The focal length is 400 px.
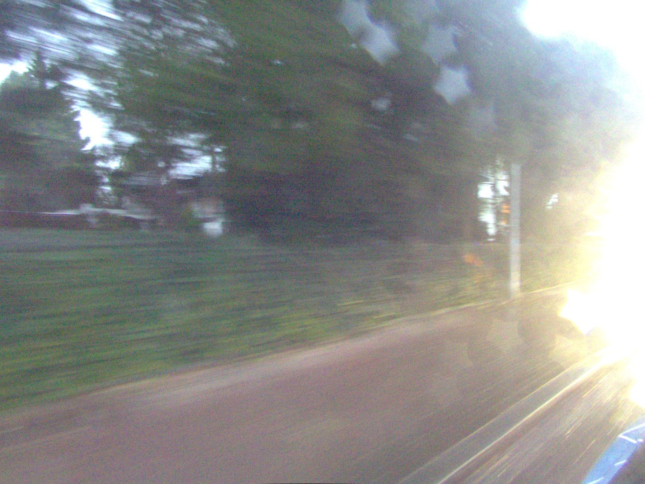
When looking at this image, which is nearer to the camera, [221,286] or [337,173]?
[221,286]

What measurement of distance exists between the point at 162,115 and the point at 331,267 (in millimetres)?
2907

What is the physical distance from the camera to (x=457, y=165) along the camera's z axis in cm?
607

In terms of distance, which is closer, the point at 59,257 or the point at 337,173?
the point at 59,257

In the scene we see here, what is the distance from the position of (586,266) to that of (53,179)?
15.5 m

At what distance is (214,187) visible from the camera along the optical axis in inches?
152

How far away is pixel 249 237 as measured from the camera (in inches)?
177

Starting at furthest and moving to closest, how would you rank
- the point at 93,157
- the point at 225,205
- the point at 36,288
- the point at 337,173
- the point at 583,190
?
the point at 583,190
the point at 93,157
the point at 337,173
the point at 225,205
the point at 36,288

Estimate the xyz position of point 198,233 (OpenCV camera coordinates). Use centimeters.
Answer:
(-123, -8, 392)

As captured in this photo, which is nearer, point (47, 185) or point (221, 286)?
point (221, 286)

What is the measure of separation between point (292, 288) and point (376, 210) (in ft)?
5.36

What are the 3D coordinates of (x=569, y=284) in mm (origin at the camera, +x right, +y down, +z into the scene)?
(7046, 1175, 11691)

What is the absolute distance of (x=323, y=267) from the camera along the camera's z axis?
5.07 meters

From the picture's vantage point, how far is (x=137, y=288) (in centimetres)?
351

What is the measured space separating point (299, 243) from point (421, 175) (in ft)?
6.96

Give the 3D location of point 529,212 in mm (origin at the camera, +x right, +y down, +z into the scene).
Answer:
(5299, -718, 10411)

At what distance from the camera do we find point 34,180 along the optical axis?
794 cm

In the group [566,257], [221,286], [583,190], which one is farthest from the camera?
[566,257]

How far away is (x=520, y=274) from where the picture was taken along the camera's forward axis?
9.46m

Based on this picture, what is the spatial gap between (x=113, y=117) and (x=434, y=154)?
170 inches

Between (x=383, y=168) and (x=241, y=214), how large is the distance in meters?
2.01

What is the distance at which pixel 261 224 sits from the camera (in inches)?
181

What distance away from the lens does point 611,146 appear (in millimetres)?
9616
